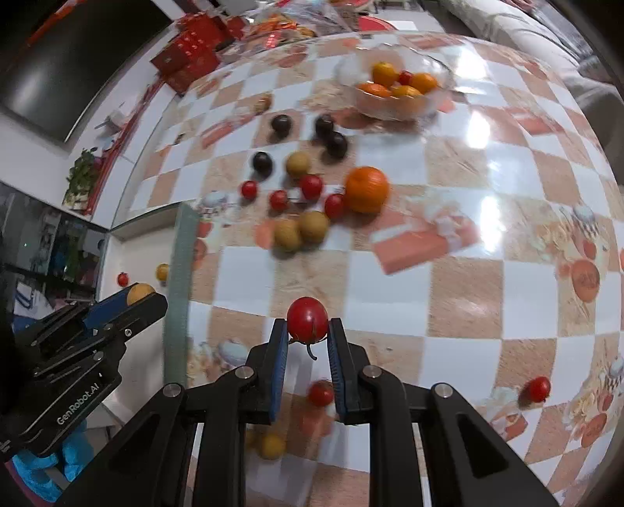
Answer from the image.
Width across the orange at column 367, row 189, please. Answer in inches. 1.4 in
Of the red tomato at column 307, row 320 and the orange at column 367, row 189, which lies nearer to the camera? the red tomato
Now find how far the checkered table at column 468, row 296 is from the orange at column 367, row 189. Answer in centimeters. 11.4 cm
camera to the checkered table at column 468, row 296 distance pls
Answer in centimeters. 15.3 cm
